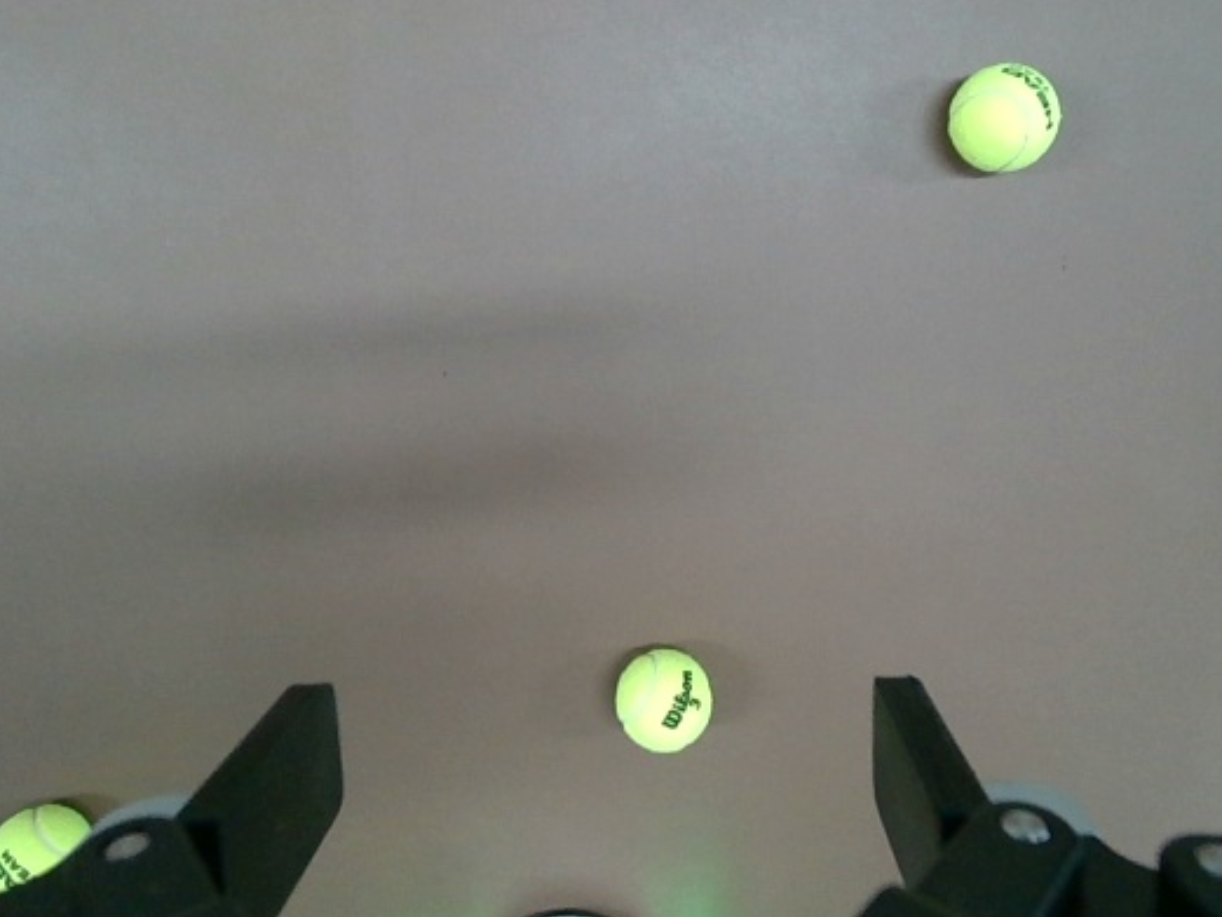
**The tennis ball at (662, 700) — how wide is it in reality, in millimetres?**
Approx. 69mm

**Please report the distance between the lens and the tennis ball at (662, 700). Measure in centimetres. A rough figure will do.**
Approx. 62cm

